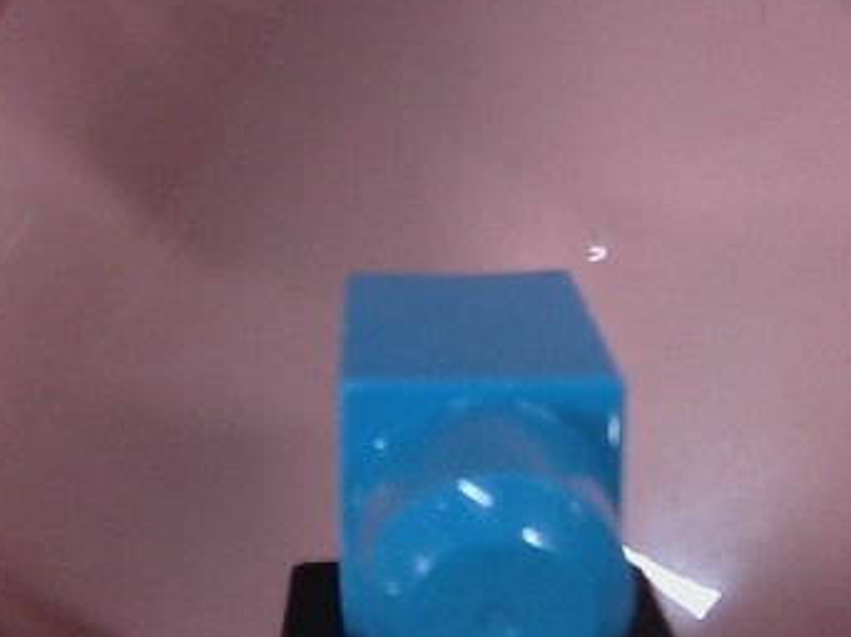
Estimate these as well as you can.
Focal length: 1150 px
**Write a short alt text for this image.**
A close-up of a glossy blue toy-like block against a smooth pinkish surface.

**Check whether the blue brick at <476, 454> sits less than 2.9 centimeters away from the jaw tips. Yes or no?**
No

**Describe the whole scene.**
A shiny blue block with a rounded stud facing the camera is at the bottom of the view, with dark parts on either side of it at the lower edge. Behind it is a smooth, dusky pink surface with soft shadows and a few bright glints.

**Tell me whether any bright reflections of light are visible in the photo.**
Yes, there are bright white reflections in the photo.

